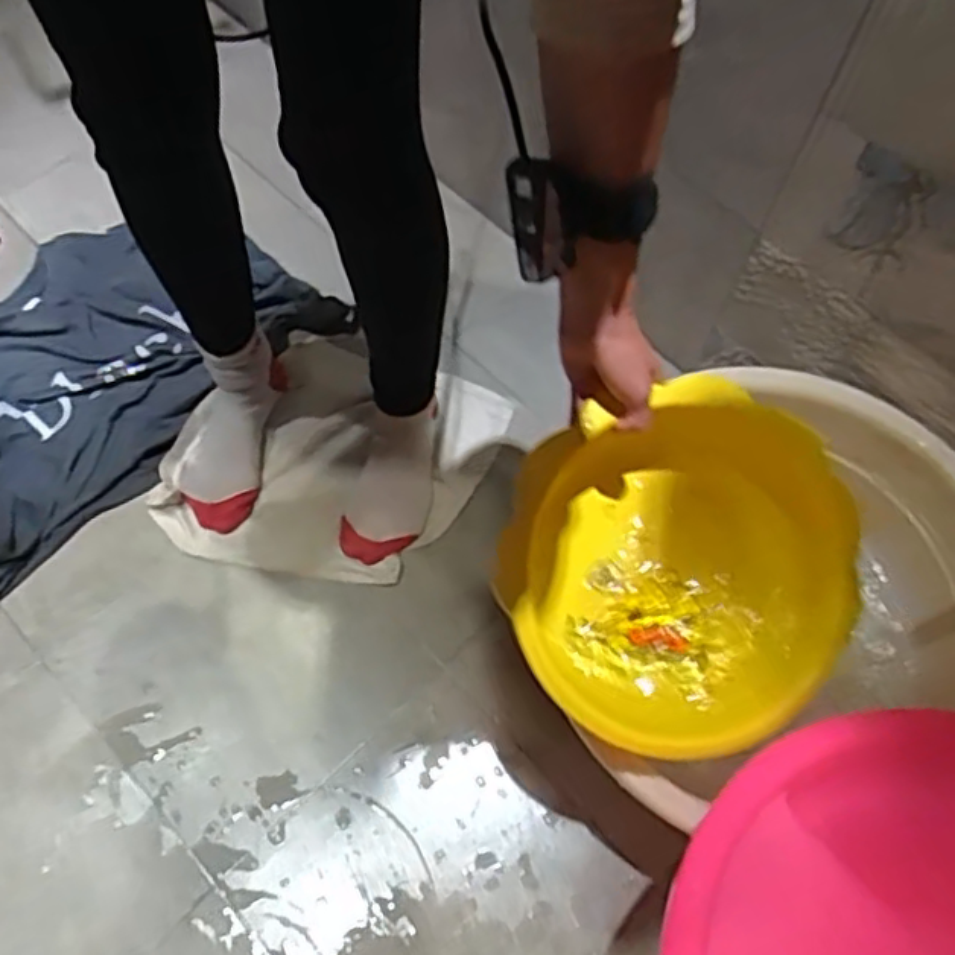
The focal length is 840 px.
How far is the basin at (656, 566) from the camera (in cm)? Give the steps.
Endpoints: (683, 375), (681, 762)
Actual size ≈ 31.3 cm
Size in the image = √((683 − 681)² + (762 − 375)²) = 387 px
Depth = focal length × actual size ÷ size in the image = 840 × 31.3 ÷ 387 = 67.9 cm
